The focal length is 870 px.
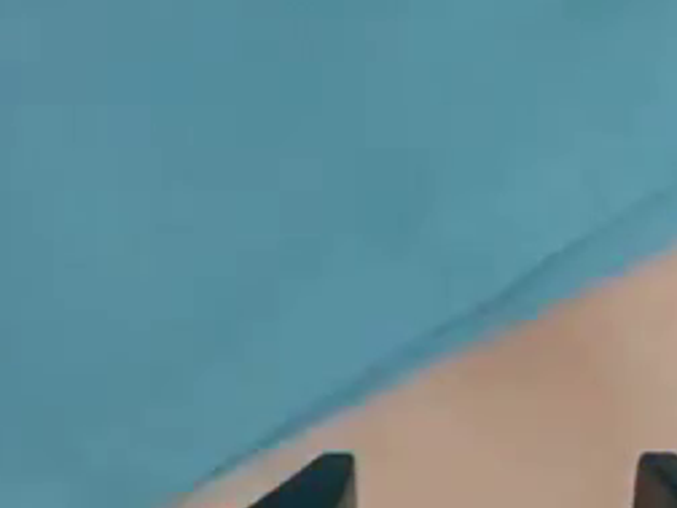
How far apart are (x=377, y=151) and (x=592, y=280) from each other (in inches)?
1.95

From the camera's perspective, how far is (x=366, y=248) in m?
0.166

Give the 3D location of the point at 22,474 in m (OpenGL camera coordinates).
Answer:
(-0.059, -0.042, -0.167)

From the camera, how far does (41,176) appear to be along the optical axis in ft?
0.526

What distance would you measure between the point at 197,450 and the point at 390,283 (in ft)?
0.162

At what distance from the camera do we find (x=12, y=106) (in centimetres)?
15.9

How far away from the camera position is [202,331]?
0.166m

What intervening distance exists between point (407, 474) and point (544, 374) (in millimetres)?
34

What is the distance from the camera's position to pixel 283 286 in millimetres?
166

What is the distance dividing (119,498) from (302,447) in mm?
36

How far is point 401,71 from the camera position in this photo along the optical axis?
0.162 meters

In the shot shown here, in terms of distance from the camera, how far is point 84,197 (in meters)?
0.161

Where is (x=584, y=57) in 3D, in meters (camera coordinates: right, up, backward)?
(0.046, 0.037, -0.164)

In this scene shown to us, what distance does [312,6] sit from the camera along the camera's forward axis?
16.0 centimetres

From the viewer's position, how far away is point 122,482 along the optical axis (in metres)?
0.168

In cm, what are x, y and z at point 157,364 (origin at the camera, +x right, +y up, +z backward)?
(-3.4, -2.1, -16.6)

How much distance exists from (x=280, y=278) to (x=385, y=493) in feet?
0.159
